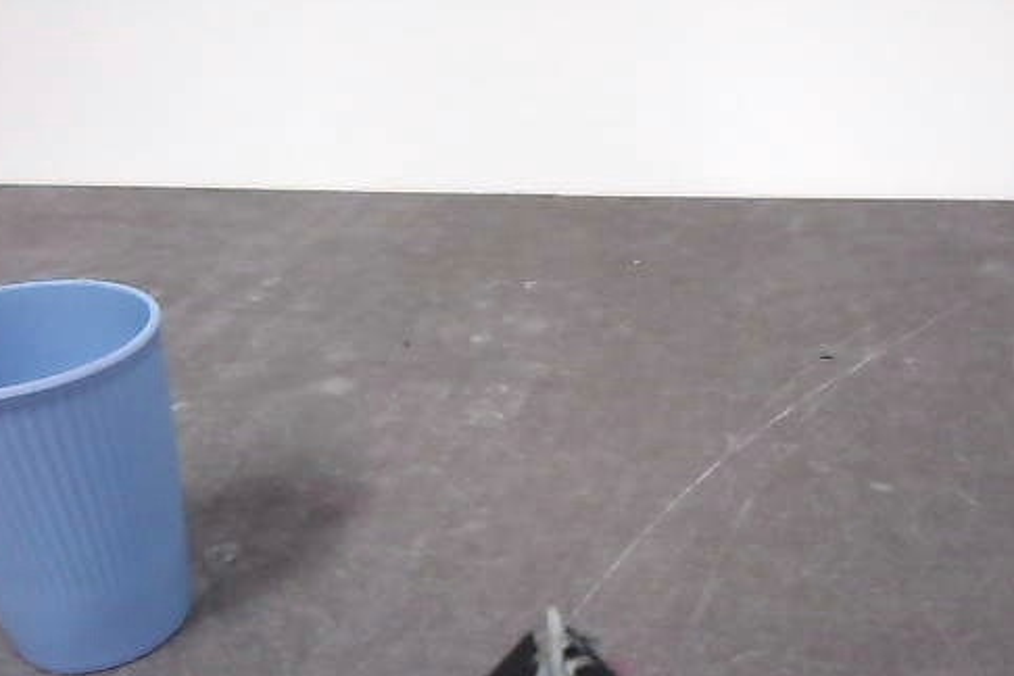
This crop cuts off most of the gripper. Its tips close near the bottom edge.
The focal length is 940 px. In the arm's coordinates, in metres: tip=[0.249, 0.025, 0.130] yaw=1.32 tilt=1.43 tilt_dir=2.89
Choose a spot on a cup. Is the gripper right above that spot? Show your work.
Cup: at (42, 472)
Where the gripper would land: below the picture
Offset right in the picture ~ -0.136 m
Offset up in the picture ~ 0.119 m
Picture right, in the arm's axes = (cos(yaw), sin(yaw)) = (cos(1.32), sin(1.32)) = (0.248, 0.969)
Picture up, in the arm's axes = (-sin(yaw), cos(yaw)) = (-0.969, 0.248)
Move = offset right * picture right + offset up * picture up = -0.136 * (0.248, 0.969) + 0.119 * (-0.969, 0.248) = (-0.149, -0.102) m
Target = tip + move = (0.249, 0.025) + (-0.149, -0.102) = (0.100, -0.077) m
Distance to move = sqrt((-0.149)**2 + (-0.102)**2) = 0.181 m
Lined up (within 0.02 m)? 0.181 >= 0.02, so no
